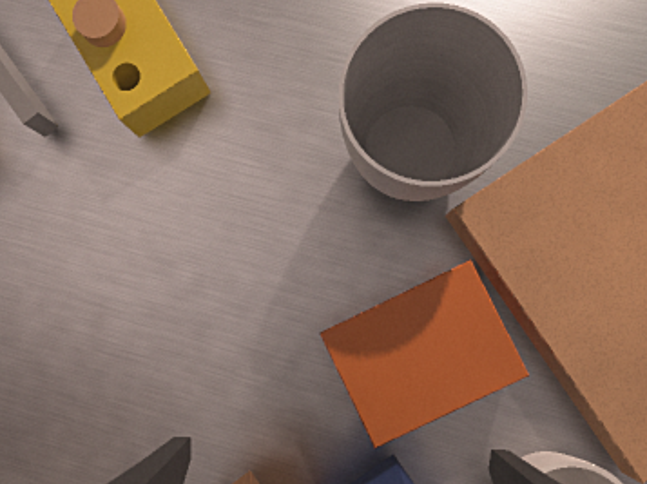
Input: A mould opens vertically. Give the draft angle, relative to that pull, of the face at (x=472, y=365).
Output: ~90°.
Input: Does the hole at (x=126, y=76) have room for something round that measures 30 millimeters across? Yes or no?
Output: No.
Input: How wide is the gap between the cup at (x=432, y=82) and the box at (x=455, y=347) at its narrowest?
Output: ~36 millimeters.
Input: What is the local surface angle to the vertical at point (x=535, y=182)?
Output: ~90°.
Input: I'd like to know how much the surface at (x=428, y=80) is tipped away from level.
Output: ~75°.
